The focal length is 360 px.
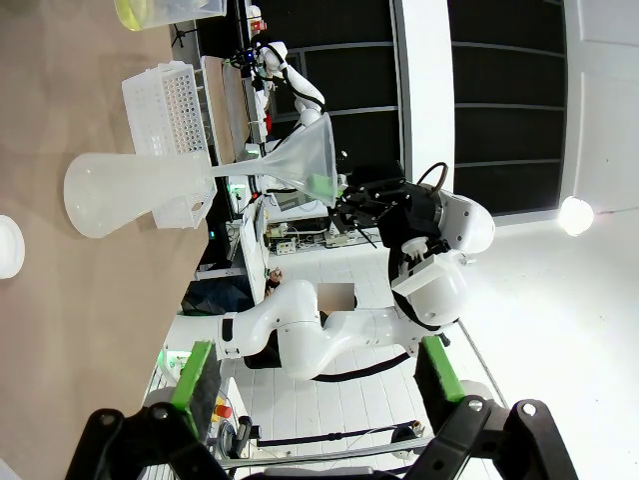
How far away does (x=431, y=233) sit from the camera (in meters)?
0.45

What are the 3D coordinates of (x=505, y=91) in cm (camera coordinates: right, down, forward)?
(235.7, -193.9, 383.5)

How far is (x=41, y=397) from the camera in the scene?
24.0cm

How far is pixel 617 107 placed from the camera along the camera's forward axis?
298.0 centimetres

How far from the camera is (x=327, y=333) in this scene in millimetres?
814

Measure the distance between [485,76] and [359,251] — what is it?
2757mm

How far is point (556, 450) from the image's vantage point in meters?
0.07

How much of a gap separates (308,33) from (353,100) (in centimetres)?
94.5

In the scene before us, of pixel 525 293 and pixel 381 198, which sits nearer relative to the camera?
pixel 381 198

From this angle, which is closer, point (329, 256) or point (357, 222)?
point (357, 222)

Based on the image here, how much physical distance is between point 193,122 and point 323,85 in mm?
3569

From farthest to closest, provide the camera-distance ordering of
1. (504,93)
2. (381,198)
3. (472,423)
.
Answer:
(504,93)
(381,198)
(472,423)

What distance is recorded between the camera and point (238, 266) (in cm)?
207.4

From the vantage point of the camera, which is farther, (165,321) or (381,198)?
(165,321)

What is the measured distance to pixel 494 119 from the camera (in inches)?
159.15

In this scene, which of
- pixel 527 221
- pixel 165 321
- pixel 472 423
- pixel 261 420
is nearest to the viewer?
pixel 472 423

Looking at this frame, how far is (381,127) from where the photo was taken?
4145 mm

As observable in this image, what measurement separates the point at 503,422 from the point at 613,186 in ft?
16.57

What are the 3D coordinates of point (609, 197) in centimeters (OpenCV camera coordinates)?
(377.2, -62.8, 356.7)

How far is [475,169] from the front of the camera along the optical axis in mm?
4421

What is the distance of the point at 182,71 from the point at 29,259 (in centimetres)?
42.4

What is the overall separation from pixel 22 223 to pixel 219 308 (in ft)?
7.41

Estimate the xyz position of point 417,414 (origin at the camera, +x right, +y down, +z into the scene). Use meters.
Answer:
(0.757, 1.274, 2.472)
